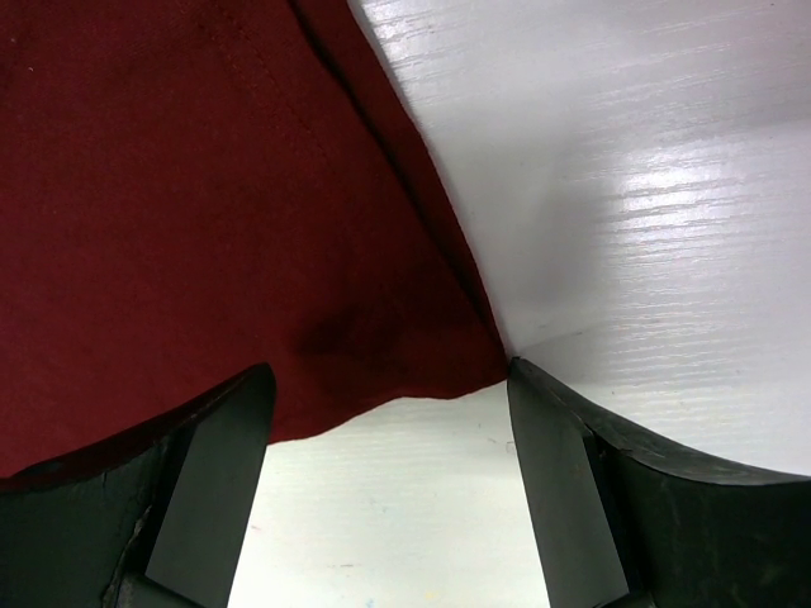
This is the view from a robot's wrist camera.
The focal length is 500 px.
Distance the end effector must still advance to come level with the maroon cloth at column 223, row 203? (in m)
0.032 m

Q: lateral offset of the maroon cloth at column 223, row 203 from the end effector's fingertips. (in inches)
1.8 in to the left

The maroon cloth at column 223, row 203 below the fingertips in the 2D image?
no

